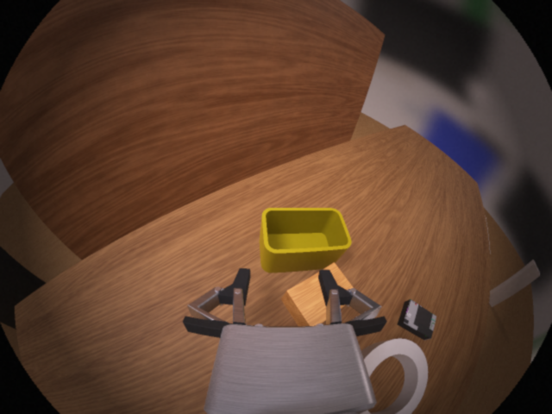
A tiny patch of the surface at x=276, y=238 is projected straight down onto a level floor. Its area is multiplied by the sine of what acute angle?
About 87°
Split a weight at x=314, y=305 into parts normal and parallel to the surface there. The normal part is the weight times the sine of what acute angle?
About 90°
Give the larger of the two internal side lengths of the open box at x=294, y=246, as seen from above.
About 8.5 cm
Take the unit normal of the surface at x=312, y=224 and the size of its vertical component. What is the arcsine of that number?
About 0°
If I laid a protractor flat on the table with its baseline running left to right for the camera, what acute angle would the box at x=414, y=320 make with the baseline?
About 38°
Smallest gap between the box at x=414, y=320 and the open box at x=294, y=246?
About 11.9 cm
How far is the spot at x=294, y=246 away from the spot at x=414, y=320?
About 19.0 cm
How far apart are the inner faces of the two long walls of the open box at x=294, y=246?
About 4.7 cm
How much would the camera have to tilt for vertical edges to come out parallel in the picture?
About 48°
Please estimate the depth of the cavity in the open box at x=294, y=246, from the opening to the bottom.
About 4.7 cm
